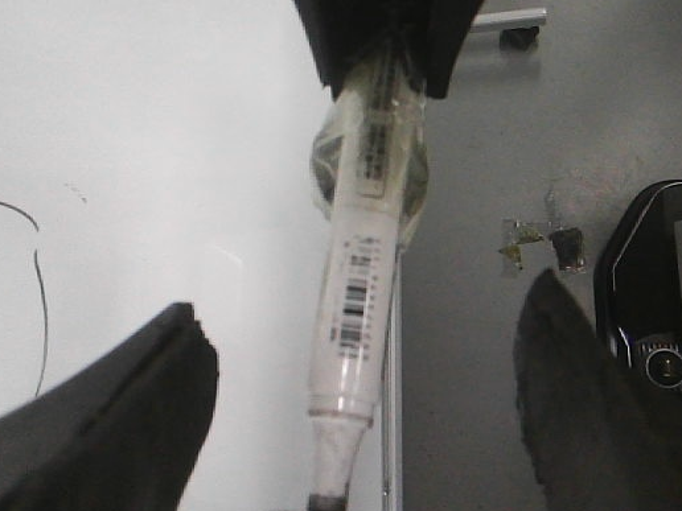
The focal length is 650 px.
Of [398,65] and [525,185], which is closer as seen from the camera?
[398,65]

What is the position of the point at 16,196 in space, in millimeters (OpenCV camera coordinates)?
(-147, -27, 300)

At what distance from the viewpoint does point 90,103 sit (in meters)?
0.325

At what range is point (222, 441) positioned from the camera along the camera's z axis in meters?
0.359

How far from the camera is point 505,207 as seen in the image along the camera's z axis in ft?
3.647

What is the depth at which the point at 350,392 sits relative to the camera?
0.370ft

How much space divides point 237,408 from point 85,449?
30.0 centimetres

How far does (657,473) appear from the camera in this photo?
0.074 meters

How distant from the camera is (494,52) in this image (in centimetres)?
114.2

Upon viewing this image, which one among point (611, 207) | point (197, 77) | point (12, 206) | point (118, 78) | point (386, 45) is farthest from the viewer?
point (611, 207)

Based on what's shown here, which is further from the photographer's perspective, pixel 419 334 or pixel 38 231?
pixel 419 334

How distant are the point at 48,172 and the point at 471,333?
0.880 metres

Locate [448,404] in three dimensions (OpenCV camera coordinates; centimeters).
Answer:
(17.8, 24.4, 108.7)

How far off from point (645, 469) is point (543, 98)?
3.713 ft

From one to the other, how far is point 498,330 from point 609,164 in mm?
340

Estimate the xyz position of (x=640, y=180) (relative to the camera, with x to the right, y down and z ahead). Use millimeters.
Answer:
(500, -126, 1065)

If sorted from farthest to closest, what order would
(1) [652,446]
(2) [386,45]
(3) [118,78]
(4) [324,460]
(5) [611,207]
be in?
1. (5) [611,207]
2. (3) [118,78]
3. (2) [386,45]
4. (4) [324,460]
5. (1) [652,446]

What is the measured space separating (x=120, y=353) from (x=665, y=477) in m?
0.073

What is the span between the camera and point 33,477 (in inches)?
2.64

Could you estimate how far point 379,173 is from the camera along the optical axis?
0.133m

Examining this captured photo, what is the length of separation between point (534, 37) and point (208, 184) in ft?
3.082

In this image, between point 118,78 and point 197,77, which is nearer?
point 118,78

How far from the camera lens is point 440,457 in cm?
107.8
